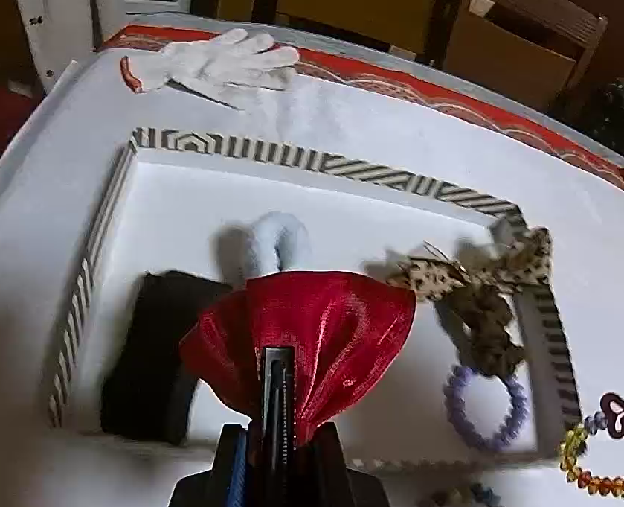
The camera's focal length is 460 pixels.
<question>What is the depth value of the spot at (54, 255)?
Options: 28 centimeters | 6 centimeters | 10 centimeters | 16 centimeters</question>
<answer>28 centimeters</answer>
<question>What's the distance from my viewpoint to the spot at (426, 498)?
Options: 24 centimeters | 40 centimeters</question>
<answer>24 centimeters</answer>
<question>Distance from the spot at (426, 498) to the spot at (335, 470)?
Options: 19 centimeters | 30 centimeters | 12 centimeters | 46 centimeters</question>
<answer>19 centimeters</answer>
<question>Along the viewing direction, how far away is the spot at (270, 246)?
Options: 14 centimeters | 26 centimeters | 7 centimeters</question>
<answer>26 centimeters</answer>
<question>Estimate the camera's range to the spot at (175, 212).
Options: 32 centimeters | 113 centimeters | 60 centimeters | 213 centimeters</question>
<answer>32 centimeters</answer>
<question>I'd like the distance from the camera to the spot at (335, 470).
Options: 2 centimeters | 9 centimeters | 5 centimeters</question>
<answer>9 centimeters</answer>
